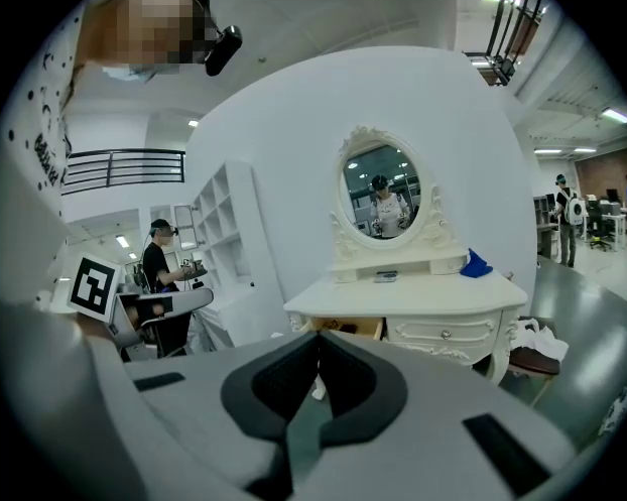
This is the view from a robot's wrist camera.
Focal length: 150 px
Measured from the camera, the farther of pixel [229, 222] and the open drawer at [351, 327] is pixel [229, 222].
From the lens, pixel [253, 281] is about 117.1 centimetres away.
Seen from the camera, pixel [423, 322] lies at a depth of 40.6 centimetres.
From the camera's viewpoint, the closer of pixel [423, 266] and pixel [413, 327] is pixel [413, 327].
Seen from the camera, pixel [201, 195] lies at a depth of 146.9 centimetres.
Pixel [229, 222] lies at a distance from pixel [253, 281] of about 60.7 centimetres.
